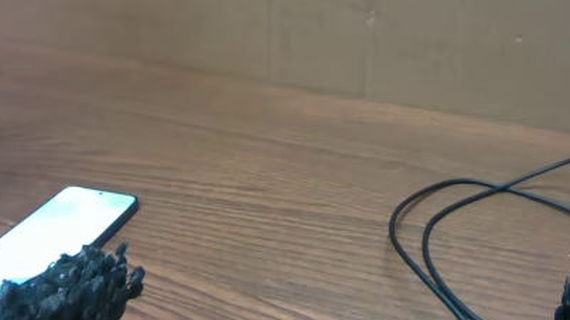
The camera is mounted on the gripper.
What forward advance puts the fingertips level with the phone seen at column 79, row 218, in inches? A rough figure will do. 9 in
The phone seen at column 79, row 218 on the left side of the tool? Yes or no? Yes
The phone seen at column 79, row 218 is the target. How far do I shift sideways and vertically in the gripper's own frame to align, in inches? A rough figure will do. 9 in to the left, 7 in down
